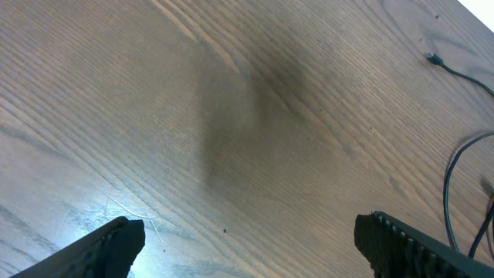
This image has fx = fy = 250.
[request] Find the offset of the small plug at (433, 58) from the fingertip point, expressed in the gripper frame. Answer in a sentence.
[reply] The move is 0.281m right, 0.017m up and 0.325m forward.
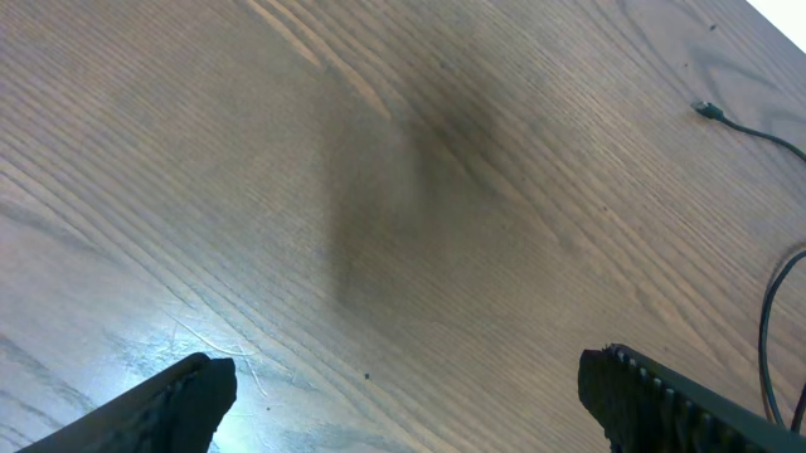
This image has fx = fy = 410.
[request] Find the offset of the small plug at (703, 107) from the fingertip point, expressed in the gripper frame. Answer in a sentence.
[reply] The move is 0.277m right, 0.007m up and 0.319m forward.
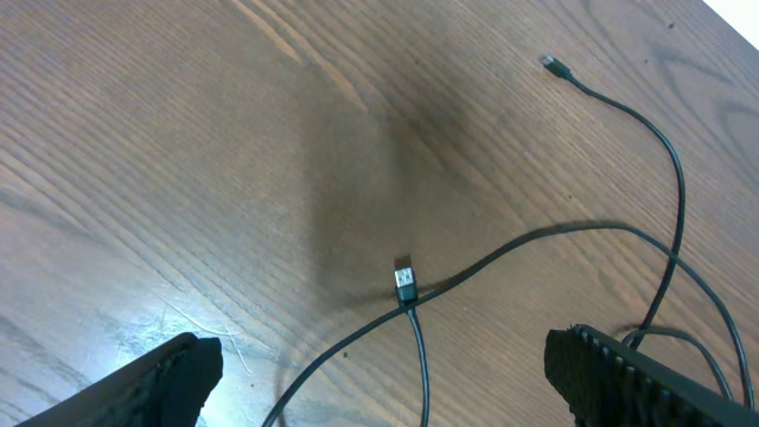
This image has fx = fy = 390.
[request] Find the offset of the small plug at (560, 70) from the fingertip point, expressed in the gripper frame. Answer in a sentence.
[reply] The move is 0.163m right, 0.036m up and 0.304m forward.
